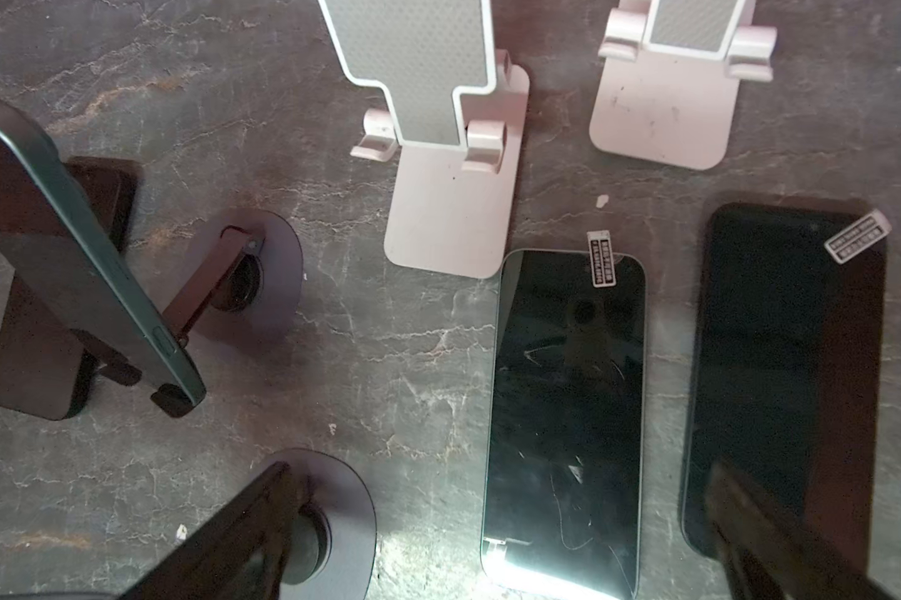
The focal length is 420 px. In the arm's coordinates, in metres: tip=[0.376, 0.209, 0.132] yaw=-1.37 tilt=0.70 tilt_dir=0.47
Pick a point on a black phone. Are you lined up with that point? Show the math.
Black phone: at (786, 378)
Where the gripper would land if lowered vertically: (542, 408)
Gap right in the picture ≈ 0.107 m
Gap up in the picture ≈ 0.014 m
Picture right, in the arm's axes = (cos(yaw), sin(yaw)) = (cos(-1.37), sin(-1.37)) = (0.199, -0.980)
Picture up, in the arm's axes = (-sin(yaw), cos(yaw)) = (0.980, 0.199)
Move = gap right × picture right + gap up × picture up = 0.107 × (0.199, -0.980) + 0.014 × (0.980, 0.199) = (0.035, -0.102) m
New position = tip + move = (0.376, 0.209) + (0.035, -0.102) = (0.411, 0.107) m
Distance to move = √(0.035² + (-0.102)²) = 0.108 m
Lined up (within 0.02 m)? 0.108 ≥ 0.02, so no
